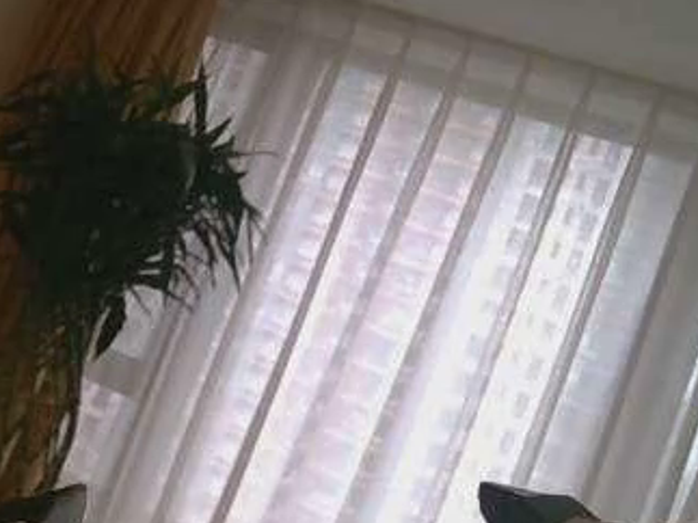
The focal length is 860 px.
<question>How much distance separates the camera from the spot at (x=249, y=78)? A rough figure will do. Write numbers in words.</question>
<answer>two hundred eighty-two centimetres</answer>
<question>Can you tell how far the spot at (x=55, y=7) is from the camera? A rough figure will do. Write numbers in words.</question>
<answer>two hundred seventy-three centimetres</answer>
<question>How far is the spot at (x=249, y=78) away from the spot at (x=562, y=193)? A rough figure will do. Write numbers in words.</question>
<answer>one hundred five centimetres</answer>
